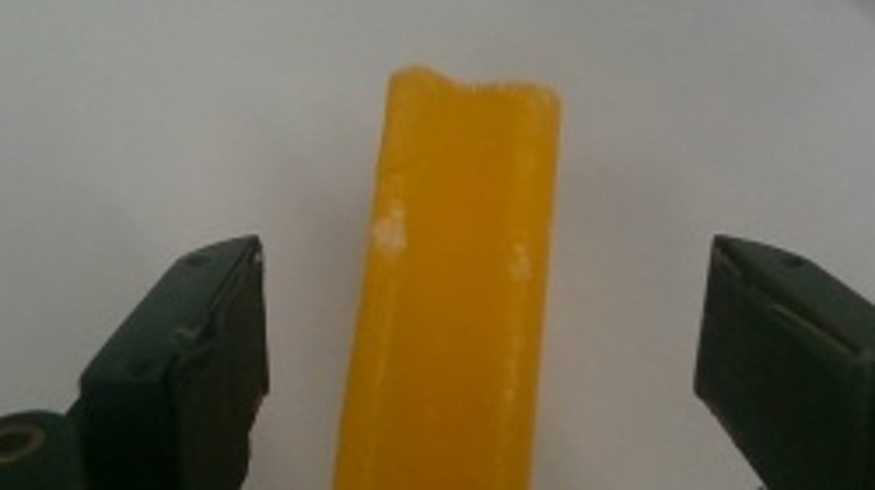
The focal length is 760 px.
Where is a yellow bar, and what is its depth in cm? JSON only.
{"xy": [449, 369], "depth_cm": 11.2}
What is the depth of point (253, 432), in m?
0.174
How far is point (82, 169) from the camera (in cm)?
18.8
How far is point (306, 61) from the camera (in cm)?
19.4
